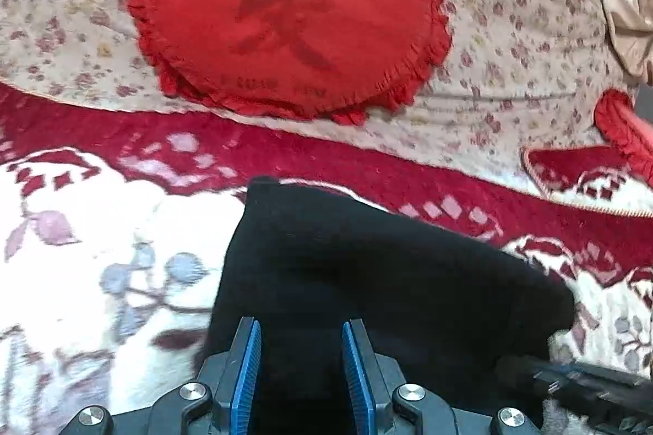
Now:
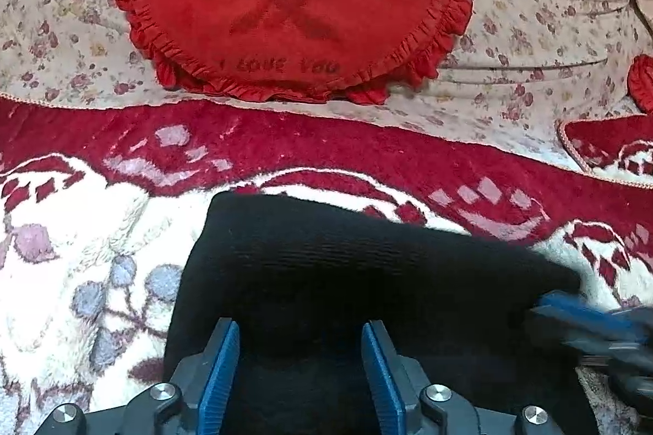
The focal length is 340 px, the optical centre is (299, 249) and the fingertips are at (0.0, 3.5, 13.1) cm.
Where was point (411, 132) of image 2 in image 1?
[386, 154]
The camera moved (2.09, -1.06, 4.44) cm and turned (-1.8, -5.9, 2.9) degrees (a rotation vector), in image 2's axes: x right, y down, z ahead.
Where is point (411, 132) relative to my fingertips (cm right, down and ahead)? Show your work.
Same point in image 1: (386, 154)
Lens distortion: too large to triangulate
Depth ~ 30.2 cm
Right of the camera ~ 10.8 cm
Down from the camera ~ -11.3 cm
Offset = (right, down, depth) - fingertips = (10.8, -11.3, 30.2) - (0.0, 3.5, 13.1) = (10.8, -14.8, 17.1) cm
If I closed now, would that point be between the fingertips? no
